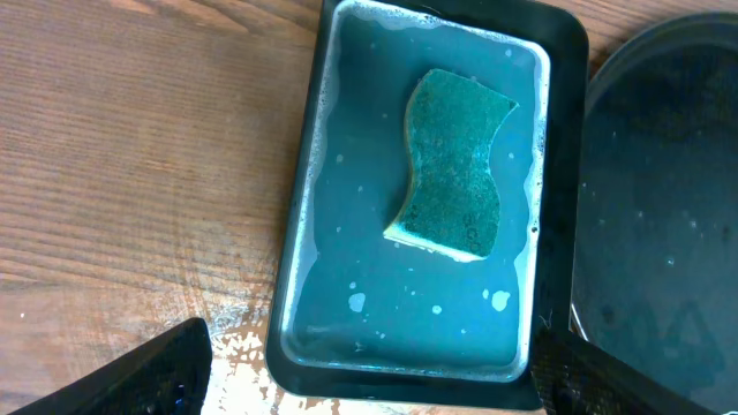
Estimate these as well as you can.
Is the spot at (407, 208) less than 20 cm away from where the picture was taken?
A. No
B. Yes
A. No
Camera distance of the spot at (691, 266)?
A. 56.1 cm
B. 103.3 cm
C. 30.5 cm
C. 30.5 cm
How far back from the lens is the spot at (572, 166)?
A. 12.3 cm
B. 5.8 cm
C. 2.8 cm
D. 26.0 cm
D. 26.0 cm
